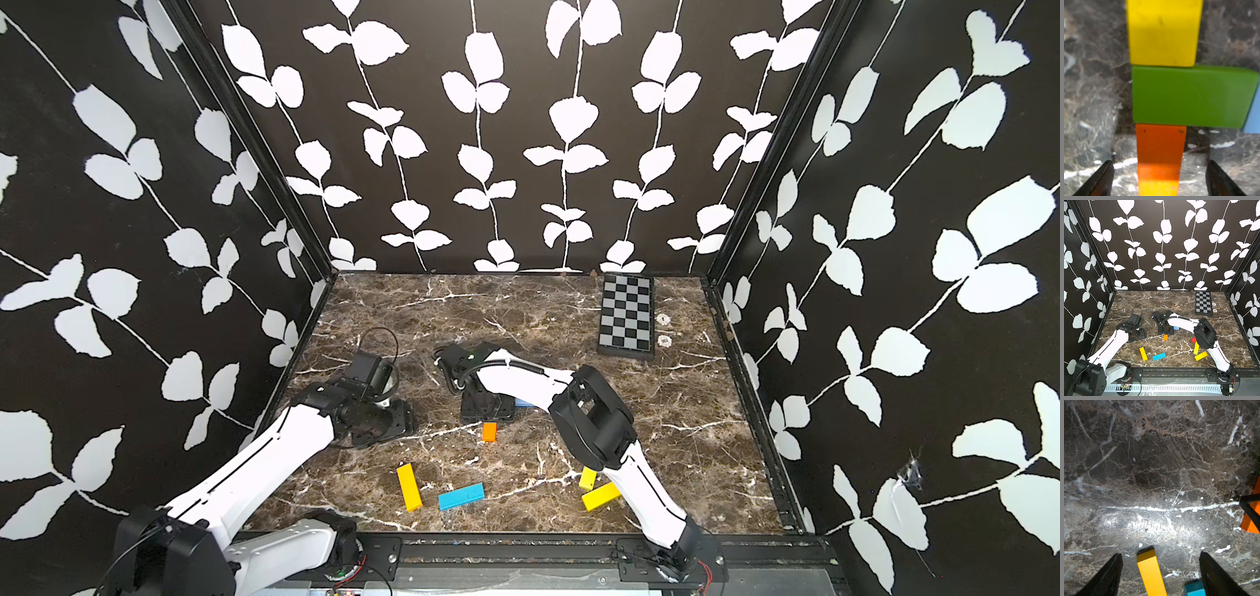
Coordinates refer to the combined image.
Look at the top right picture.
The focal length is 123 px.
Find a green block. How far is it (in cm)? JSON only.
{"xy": [1191, 97], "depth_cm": 6.1}
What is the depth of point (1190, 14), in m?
0.048
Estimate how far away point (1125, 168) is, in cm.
10.1
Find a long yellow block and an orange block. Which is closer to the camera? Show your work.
Long yellow block: pixel (1163, 23), depth ≈ 4.9 cm
Orange block: pixel (1160, 148), depth ≈ 7.4 cm
Compare the depths: 4.9 < 7.4
Answer: long yellow block
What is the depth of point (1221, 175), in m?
0.074
